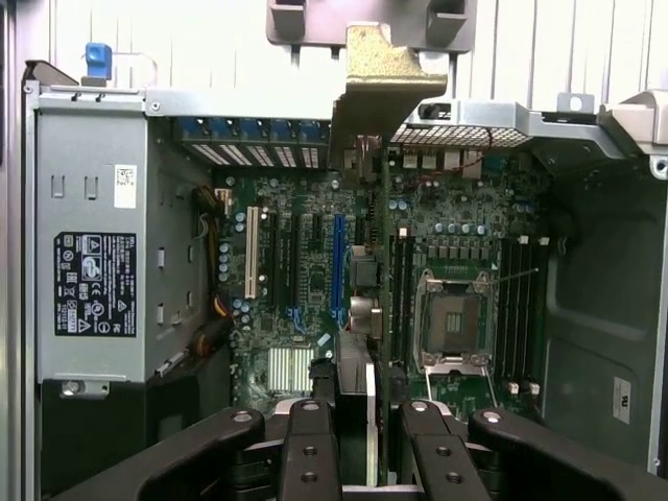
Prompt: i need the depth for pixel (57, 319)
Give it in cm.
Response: 24.8

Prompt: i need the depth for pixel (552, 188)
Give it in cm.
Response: 39.5

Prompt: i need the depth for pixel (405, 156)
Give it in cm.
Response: 37.8

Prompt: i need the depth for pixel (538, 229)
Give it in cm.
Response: 39.9

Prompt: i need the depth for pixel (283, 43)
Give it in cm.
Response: 40.5

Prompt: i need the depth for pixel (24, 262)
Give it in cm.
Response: 24.4

